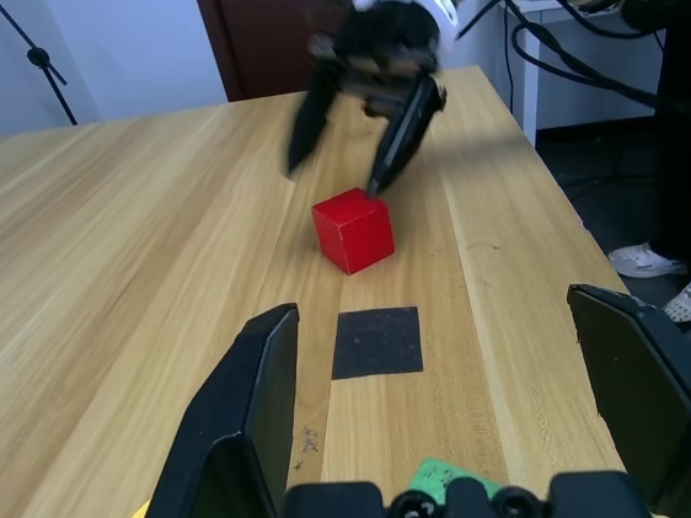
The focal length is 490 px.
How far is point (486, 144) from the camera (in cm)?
47.1
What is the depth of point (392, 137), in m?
0.277
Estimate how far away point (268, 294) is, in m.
0.325
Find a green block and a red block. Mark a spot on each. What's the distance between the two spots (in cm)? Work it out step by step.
Green block: pixel (437, 474), depth ≈ 16.2 cm
Red block: pixel (352, 222), depth ≈ 31.1 cm
Gap in the image plane ≈ 11.2 cm
Depth gap = 31.1 - 16.2 = 14.9 cm
Straight-line distance = √(gap in the image plane² + depth gap²) = √(11.2² + 14.9²) = 18.6 cm
